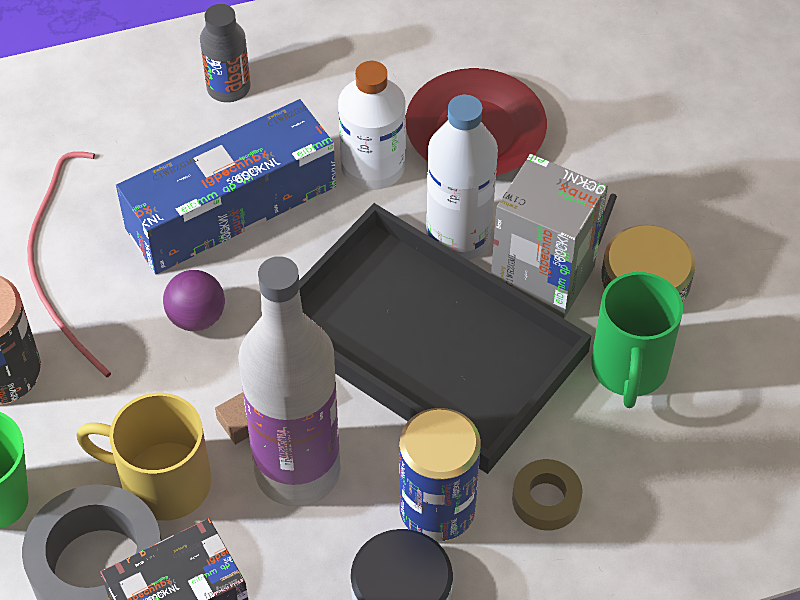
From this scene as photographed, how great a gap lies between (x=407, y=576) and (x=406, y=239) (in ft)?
1.19

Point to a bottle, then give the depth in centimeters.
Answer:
(290,393), 136.2 centimeters

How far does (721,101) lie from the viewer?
1776mm

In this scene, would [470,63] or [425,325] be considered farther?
[470,63]

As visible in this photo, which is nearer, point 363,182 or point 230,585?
point 230,585

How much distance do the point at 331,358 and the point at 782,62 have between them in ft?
2.25

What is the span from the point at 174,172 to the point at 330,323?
0.670 feet

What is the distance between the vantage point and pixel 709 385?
158.7 cm

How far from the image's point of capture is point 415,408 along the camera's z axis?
154.1 cm

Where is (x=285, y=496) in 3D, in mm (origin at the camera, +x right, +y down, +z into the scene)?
(-99, 170, 1504)

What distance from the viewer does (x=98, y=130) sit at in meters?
1.75

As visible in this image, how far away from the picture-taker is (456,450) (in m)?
1.41

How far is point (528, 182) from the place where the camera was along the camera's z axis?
5.103ft

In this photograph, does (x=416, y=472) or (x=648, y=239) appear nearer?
(x=416, y=472)

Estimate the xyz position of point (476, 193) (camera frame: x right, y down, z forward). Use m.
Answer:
(0.069, -0.097, 1.580)

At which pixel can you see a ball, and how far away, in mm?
(193,300), 1575 mm

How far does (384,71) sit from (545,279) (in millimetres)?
244

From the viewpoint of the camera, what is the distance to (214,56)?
5.636 ft

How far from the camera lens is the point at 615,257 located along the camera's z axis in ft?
5.33
